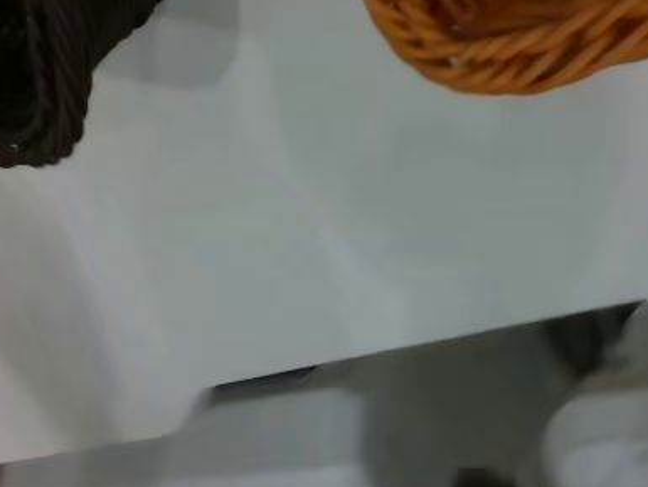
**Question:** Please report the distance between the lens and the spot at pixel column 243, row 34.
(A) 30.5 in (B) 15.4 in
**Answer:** B

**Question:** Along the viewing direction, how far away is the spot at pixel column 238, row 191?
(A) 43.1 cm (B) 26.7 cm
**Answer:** A

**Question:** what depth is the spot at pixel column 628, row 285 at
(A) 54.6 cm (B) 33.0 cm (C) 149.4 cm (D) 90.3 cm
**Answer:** B

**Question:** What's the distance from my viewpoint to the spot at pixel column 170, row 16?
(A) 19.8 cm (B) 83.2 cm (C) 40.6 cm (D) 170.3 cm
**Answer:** C

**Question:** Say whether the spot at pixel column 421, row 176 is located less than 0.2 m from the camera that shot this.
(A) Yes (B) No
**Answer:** B

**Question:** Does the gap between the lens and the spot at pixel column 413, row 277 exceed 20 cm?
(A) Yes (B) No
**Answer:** A

